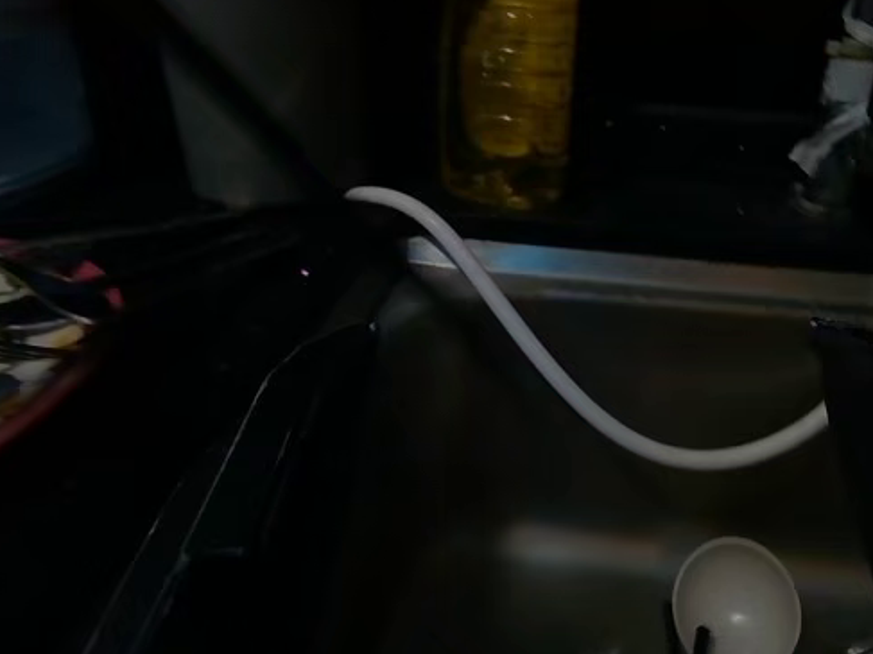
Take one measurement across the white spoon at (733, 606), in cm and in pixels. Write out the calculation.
Physical span ≈ 7.4 cm
Opposite edges: (673, 606), (800, 606)
Span in pixels = 800 − 673 = 127 px
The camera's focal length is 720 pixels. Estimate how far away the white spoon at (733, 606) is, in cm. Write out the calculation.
Depth = focal length × physical span / span in pixels = 720 × 7.4 / 127 = 42.0 cm
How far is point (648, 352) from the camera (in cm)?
42.6
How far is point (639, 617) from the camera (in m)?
0.437
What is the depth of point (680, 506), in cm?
45.2
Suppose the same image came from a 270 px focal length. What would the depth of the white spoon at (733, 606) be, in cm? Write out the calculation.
Depth = focal length × physical span / span in pixels = 270 × 7.4 / 127 = 15.7 cm
